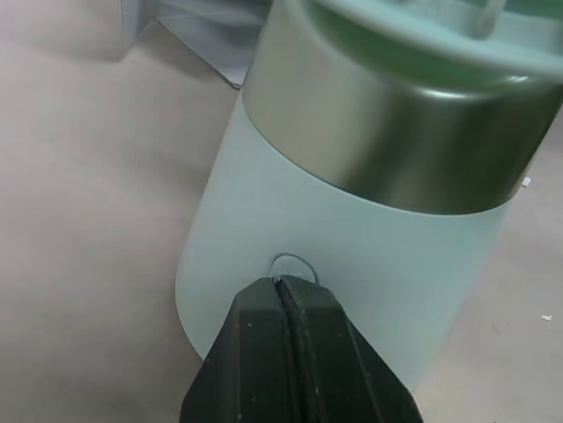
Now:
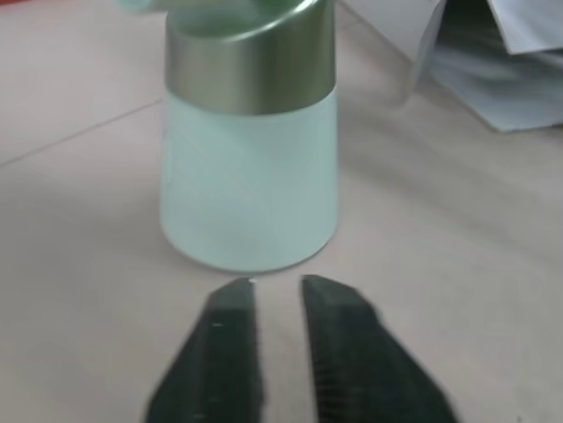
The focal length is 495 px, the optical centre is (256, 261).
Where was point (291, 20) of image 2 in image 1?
moved
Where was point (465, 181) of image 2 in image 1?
[197, 155]
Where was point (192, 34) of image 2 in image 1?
moved
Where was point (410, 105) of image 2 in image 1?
[131, 59]
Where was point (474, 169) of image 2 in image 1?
[208, 139]
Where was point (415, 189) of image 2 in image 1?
[131, 174]
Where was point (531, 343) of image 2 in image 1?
hidden
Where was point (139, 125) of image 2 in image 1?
out of view
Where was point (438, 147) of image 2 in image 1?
[164, 113]
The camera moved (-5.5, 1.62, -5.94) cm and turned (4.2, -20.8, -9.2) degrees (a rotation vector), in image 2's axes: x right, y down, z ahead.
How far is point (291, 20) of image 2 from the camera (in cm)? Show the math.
Same point in image 1: it moved, so can't triangulate
Estimated depth ≈ 15.4 cm
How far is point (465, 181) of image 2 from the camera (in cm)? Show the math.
Same point in image 1: (197, 155)
Lens distortion: small
Corrected for the turn = (197, 155) rotated by (-4.2, 20.8, 9.2) degrees = (394, 197)
Disparity in x = 394 - 465 = -71 px
Pixels from centre = 394 - 256 = 138 px
Depth = (focal length · move right - pixels from centre · move ahead) / disparity = (495 · (-5.5) - 138 · (-5.94)) / (-71) = (-2722.5 - (-819.72)) / (-71) = -1902.78 / (-71) = 26.8 cm
